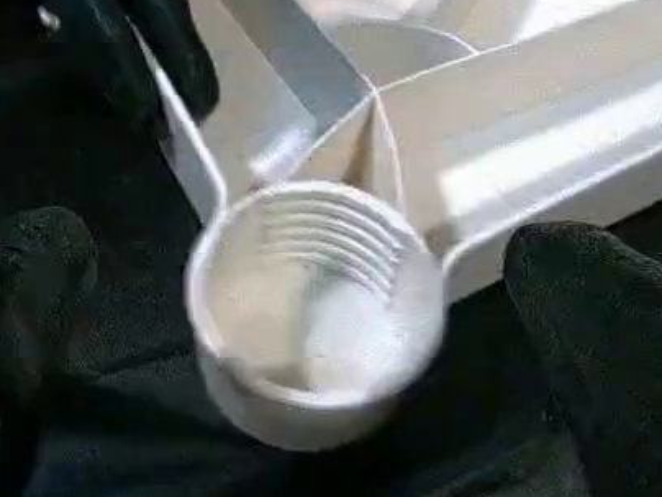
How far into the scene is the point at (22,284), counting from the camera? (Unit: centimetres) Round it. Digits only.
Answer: 8
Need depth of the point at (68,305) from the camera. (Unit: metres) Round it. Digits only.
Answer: 0.09
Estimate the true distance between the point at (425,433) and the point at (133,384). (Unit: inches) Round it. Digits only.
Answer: 3
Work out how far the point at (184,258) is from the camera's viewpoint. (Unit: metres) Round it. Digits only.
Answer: 0.18
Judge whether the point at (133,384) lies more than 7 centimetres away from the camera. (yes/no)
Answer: yes
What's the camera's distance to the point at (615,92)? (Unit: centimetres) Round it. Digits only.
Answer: 23
